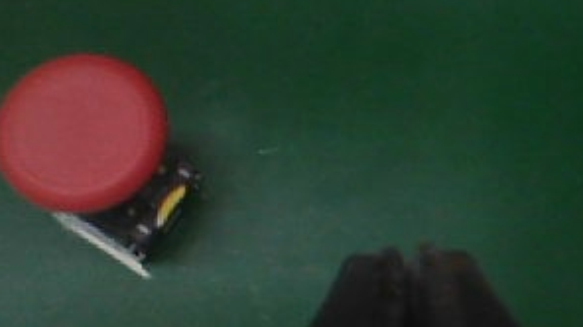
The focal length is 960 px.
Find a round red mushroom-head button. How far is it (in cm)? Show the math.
Pixel: (81, 125)
Opposite edges: (79, 56), (79, 211)
Apparent size = 211 - 56 = 155 px
Actual size ~ 4.0 cm
Distance = focal length * actual size / apparent size = 960 * 4.0 / 155 = 24.8 cm
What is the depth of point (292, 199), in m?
0.298
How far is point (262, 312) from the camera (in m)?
0.286
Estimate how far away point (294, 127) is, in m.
0.305
